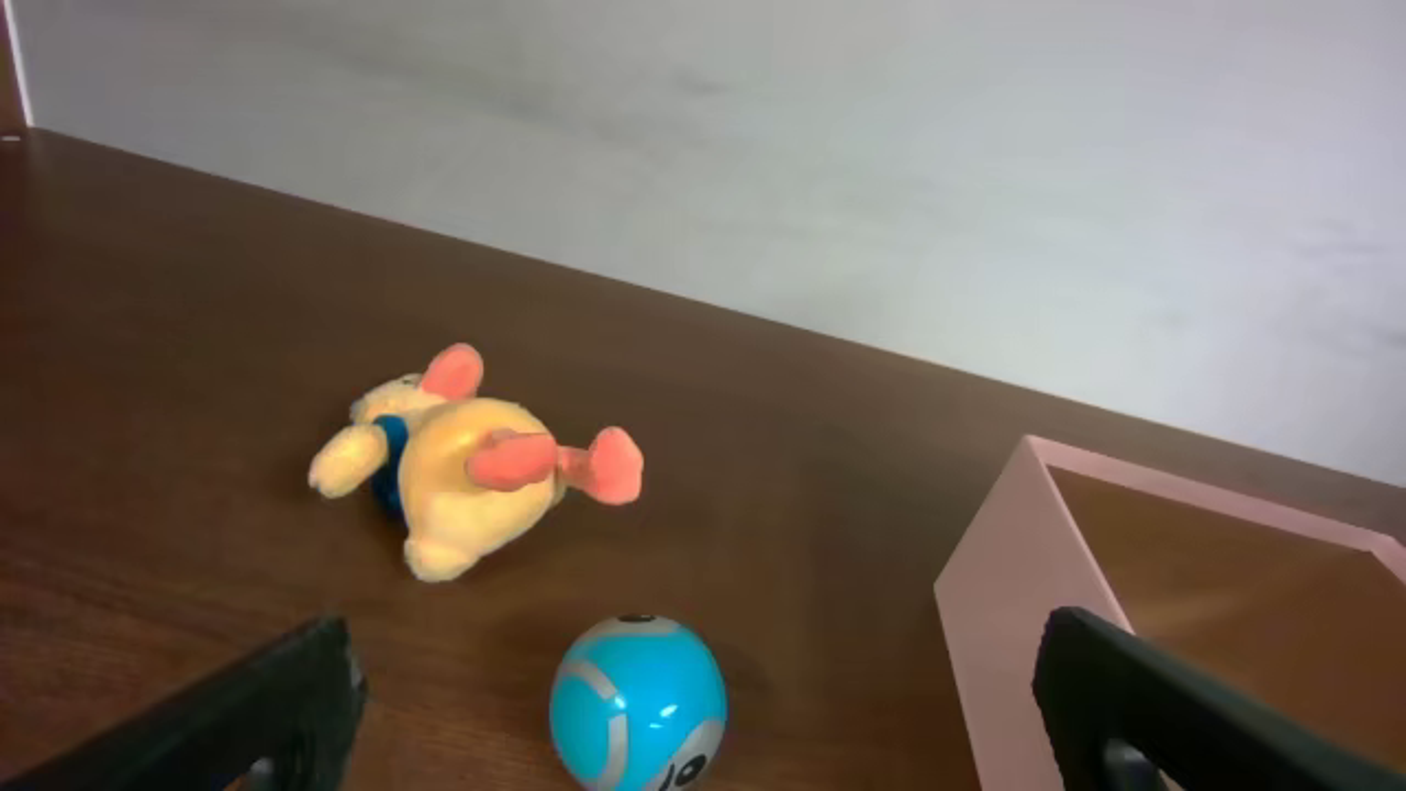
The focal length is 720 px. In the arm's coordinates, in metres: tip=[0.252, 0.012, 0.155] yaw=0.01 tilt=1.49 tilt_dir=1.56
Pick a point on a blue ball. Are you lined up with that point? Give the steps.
Blue ball: pixel (638, 688)
Going straight down, the gripper lands: below the picture
Gap right in the picture ≈ 0.009 m
Gap up in the picture ≈ 0.076 m
Picture right, in the arm's axes = (cos(yaw), sin(yaw)) = (cos(0.01), sin(0.01)) = (1.000, 0.010)
Picture up, in the arm's axes = (-sin(yaw), cos(yaw)) = (-0.010, 1.000)
Move = gap right × picture right + gap up × picture up = 0.009 × (1.000, 0.010) + 0.076 × (-0.010, 1.000) = (0.008, 0.076) m
Target = tip + move = (0.252, 0.012) + (0.008, 0.076) = (0.260, 0.088) m
Length of the move = √(0.008² + 0.076²) = 0.076 m
Lined up (within 0.02 m)? 0.076 ≥ 0.02, so no
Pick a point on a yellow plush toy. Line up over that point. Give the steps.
Yellow plush toy: pixel (466, 464)
Going straight down, the gripper lands: below the picture
Gap right in the picture ≈ -0.064 m
Gap up in the picture ≈ 0.144 m
Picture right, in the arm's axes = (cos(yaw), sin(yaw)) = (cos(0.01), sin(0.01)) = (1.000, 0.010)
Picture up, in the arm's axes = (-sin(yaw), cos(yaw)) = (-0.010, 1.000)
Move = gap right × picture right + gap up × picture up = -0.064 × (1.000, 0.010) + 0.144 × (-0.010, 1.000) = (-0.065, 0.143) m
Target = tip + move = (0.252, 0.012) + (-0.065, 0.143) = (0.187, 0.155) m
Length of the move = √((-0.065)² + 0.143²) = 0.157 m
Lined up already (within 0.02 m)? 0.157 ≥ 0.02, so no
